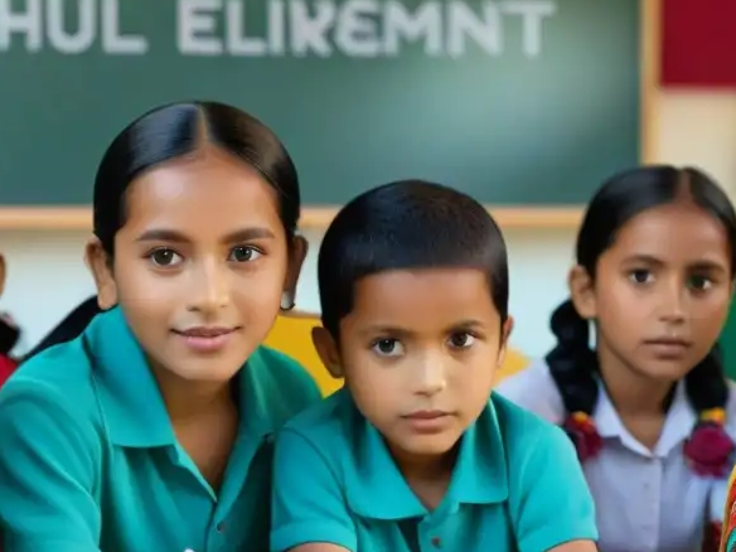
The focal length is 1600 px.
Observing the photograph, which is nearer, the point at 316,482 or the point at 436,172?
the point at 316,482

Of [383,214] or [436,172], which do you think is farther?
[436,172]

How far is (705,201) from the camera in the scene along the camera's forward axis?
6.50 ft

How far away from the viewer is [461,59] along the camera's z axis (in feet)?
10.9

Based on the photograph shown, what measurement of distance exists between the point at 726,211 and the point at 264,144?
756 mm

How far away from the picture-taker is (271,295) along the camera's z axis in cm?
144

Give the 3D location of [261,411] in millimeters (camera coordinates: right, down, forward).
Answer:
(-103, 131, 1546)

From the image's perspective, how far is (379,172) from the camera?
3.32 meters

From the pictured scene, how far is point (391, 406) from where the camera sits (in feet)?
4.70

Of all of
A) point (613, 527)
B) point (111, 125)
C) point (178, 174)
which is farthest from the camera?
point (111, 125)

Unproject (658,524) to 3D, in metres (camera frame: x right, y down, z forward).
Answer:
(0.35, 0.30, 1.93)

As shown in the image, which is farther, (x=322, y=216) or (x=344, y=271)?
(x=322, y=216)

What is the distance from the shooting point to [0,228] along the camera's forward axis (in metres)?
3.12

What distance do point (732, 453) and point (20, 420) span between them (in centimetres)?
91

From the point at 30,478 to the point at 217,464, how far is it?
214 mm

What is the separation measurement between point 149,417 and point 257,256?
18 cm

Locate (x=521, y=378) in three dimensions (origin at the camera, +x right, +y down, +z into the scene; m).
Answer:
(0.19, 0.13, 2.03)

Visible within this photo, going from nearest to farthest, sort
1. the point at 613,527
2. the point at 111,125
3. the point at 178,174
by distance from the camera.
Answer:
the point at 178,174 < the point at 613,527 < the point at 111,125

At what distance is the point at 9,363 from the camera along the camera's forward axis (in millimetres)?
2050

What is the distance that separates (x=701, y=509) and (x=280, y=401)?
612 millimetres

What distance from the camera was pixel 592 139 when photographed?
338 cm

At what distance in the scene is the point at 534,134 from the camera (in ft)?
11.1

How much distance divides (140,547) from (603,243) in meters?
0.80
